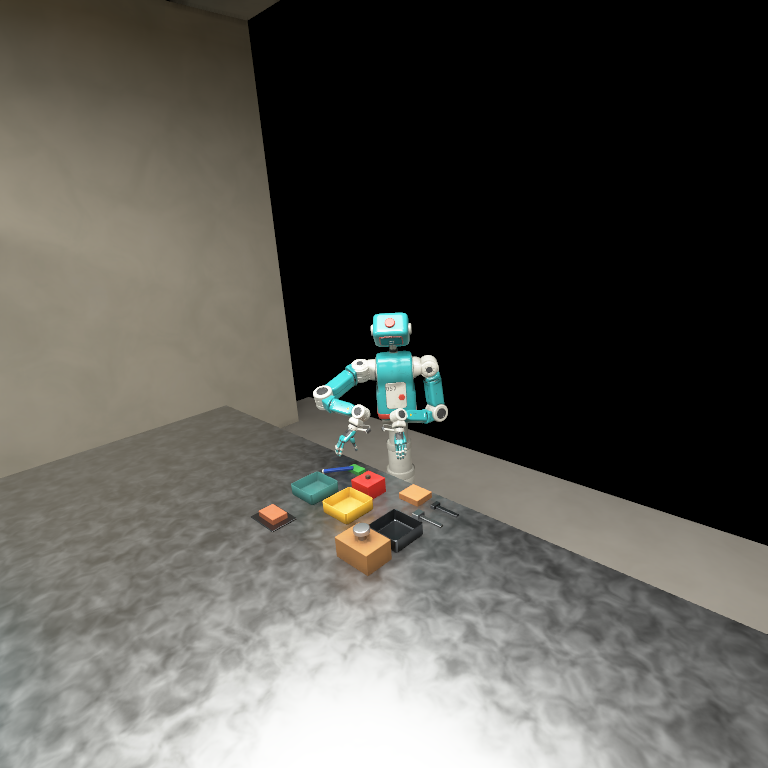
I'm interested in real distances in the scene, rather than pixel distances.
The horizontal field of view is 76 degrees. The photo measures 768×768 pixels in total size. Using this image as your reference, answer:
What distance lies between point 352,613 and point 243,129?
3.881 metres

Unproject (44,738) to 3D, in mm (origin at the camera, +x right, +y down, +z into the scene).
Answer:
(-698, 729, 1016)

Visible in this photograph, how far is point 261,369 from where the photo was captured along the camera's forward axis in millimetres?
4457

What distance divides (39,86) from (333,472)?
9.952ft

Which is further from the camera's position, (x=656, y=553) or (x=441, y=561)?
(x=656, y=553)

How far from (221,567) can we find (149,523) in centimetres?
42.8

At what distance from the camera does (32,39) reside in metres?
2.934

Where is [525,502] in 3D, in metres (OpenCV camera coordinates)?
(0.933, 0.782, 3.257)

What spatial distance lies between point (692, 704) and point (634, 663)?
0.399 feet

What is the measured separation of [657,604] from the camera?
1.248m

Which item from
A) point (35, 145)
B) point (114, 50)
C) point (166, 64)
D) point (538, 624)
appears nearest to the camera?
point (538, 624)

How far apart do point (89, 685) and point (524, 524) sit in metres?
2.449

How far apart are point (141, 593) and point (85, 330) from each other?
8.547ft

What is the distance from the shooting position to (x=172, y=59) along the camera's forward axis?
3488mm

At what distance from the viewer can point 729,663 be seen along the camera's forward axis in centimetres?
107.8

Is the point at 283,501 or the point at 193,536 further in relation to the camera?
the point at 283,501

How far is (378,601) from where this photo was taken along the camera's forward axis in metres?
1.320

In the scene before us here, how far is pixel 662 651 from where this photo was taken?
111.7 centimetres

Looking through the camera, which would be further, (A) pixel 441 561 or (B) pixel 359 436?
(B) pixel 359 436

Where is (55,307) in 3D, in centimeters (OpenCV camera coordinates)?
(-216.7, -50.5, 325.7)

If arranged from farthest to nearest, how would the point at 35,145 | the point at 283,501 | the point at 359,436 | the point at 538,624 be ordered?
the point at 359,436 > the point at 35,145 > the point at 283,501 > the point at 538,624

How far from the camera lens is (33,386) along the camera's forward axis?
3.249 meters

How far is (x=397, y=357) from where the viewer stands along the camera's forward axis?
6.997 ft
